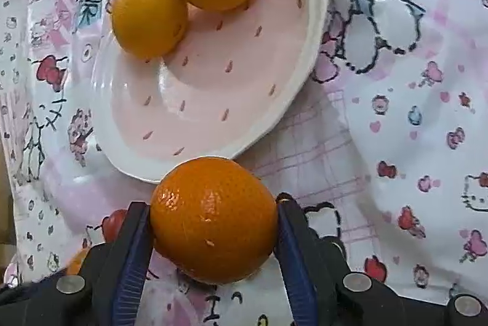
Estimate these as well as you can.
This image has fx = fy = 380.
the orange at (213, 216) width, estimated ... 4.0 centimetres
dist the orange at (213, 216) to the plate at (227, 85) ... 15.4 centimetres
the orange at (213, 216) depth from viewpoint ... 10.5 centimetres
